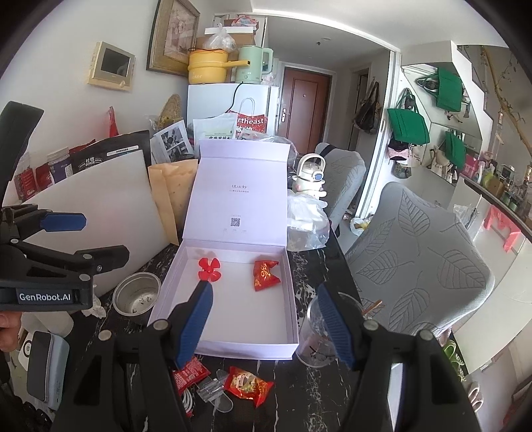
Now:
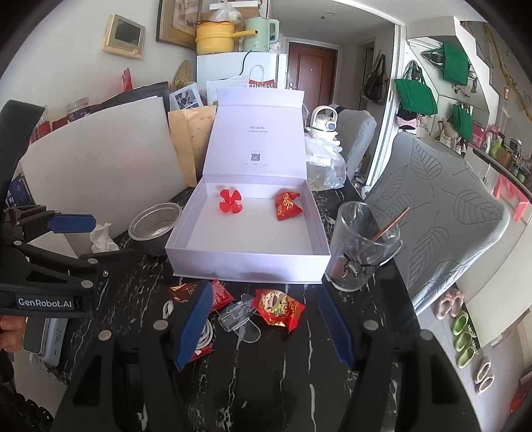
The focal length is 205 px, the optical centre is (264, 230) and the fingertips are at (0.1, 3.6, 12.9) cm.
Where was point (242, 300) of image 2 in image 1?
[217, 376]
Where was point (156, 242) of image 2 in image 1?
[138, 317]
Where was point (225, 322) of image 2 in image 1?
[202, 395]
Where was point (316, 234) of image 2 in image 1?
[290, 314]
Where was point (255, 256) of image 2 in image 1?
[229, 344]
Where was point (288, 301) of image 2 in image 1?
[257, 382]
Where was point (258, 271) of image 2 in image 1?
[232, 352]
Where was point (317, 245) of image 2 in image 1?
[289, 325]
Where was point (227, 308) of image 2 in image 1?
[204, 382]
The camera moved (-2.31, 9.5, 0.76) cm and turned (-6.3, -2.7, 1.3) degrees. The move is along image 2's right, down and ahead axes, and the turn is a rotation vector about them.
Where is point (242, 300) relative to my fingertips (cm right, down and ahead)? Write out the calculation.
Same point in image 1: (217, 376)
Lens distortion: too large to triangulate
Estimated depth: about 25.1 cm
Right of the camera: about -2.9 cm
Down from the camera: about 9.0 cm
Offset = (right, down, depth) - fingertips = (-2.9, 9.0, 25.1) - (0.1, 3.6, 12.9) = (-3.0, 5.4, 12.2) cm
Is that point where the fingertips would close? no
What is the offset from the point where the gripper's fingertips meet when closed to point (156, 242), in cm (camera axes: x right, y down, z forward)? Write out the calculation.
Same point in image 1: (138, 317)
Lens distortion: too large to triangulate
Estimated depth: about 26.9 cm
Right of the camera: about -15.9 cm
Down from the camera: about 1.8 cm
Offset = (right, down, depth) - fingertips = (-15.9, 1.8, 26.9) - (0.1, 3.6, 12.9) = (-16.0, -1.8, 14.0) cm
Is that point where the fingertips would close? no
